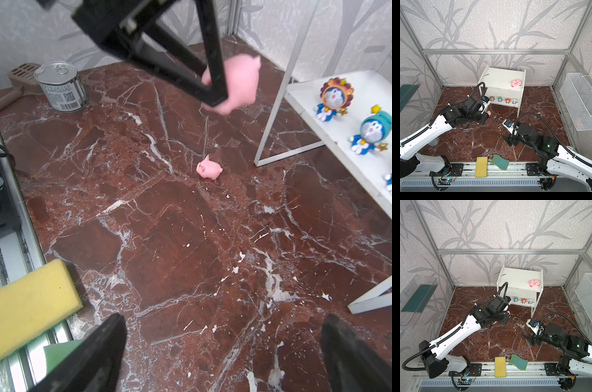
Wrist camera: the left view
Prompt: I'd like to know the width of the tin can seen at (x=61, y=86).
Response: The tin can seen at (x=61, y=86) is roughly 2.8 inches across.

